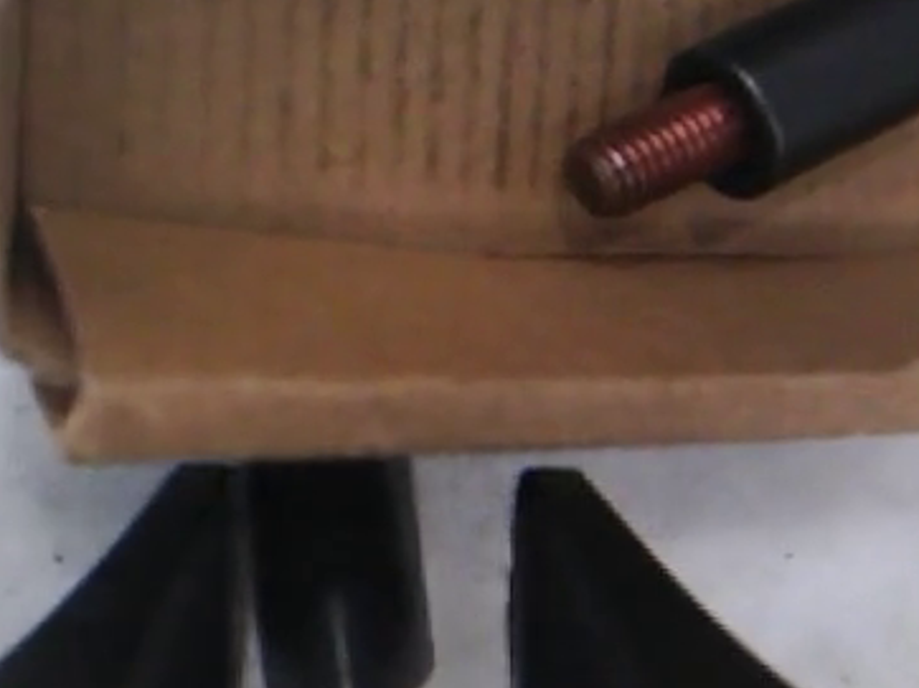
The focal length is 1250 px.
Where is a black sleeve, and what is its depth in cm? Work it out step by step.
Location: (333, 600)
Edges: (255, 597), (424, 579)
Span in the image = sqrt((424 - 255)^2 + (597 - 579)^2) = 170 px
Actual span: about 1.7 cm
Depth = focal length * actual span / span in the image = 1250 * 1.7 / 170 = 12.5 cm
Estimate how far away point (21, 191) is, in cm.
11.7
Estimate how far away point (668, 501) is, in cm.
15.1
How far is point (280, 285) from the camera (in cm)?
10.9
